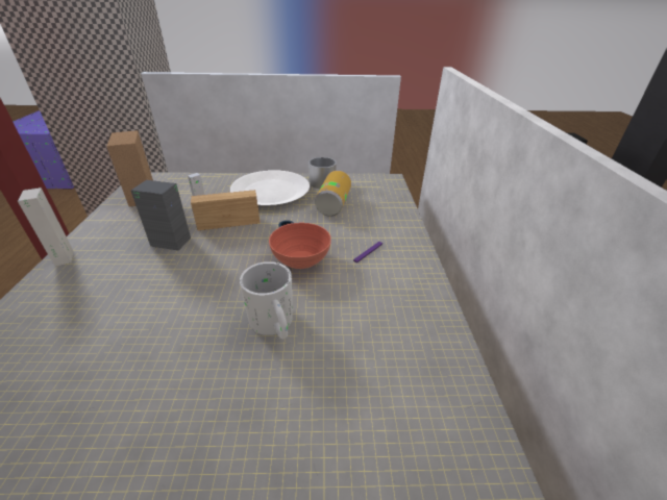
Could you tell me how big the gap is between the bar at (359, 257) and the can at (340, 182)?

Around 5 in

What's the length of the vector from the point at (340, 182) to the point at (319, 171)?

Around 4 in

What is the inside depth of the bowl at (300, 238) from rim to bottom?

Around 2 in

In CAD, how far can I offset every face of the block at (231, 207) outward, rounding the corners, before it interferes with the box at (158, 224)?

Around 1 in

